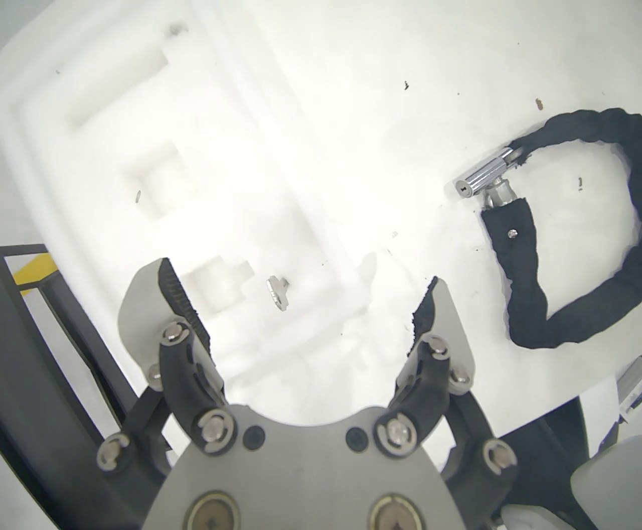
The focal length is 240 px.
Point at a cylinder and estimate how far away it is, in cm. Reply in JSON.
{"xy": [484, 177], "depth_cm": 18.7}
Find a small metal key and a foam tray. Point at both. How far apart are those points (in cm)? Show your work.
Small metal key: pixel (277, 292), depth ≈ 17.7 cm
Foam tray: pixel (101, 150), depth ≈ 16.8 cm
Difference in the image plane ≈ 16.8 cm
Depth difference = 17.7 − 16.8 = 0.9 cm
Straight-line distance = √(difference in the image plane² + depth difference²) = √(16.8² + 0.9²) = 16.8 cm
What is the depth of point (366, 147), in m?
0.200
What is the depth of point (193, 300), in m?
0.181
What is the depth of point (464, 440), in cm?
7.1
